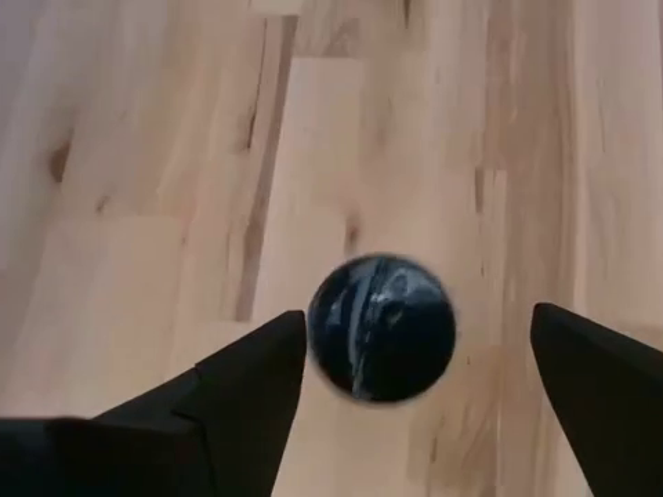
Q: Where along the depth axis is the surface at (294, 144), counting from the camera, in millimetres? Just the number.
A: 272
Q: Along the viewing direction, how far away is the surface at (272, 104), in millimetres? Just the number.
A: 281
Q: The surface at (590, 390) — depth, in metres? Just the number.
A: 0.077
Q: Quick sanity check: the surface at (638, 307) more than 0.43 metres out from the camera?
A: Nope.
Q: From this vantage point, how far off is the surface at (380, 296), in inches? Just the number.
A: 5.1
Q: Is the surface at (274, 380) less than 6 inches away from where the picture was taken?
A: Yep.
